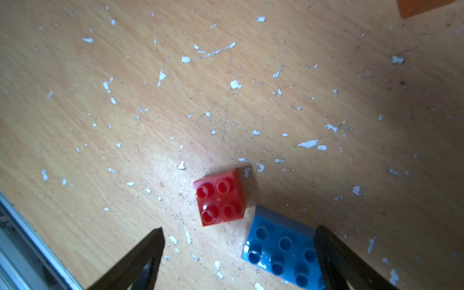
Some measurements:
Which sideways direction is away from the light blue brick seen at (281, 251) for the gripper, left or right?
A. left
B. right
A. left
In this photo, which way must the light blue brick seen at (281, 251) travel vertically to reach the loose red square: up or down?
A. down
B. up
B. up
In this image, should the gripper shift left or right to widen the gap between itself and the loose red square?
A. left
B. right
B. right
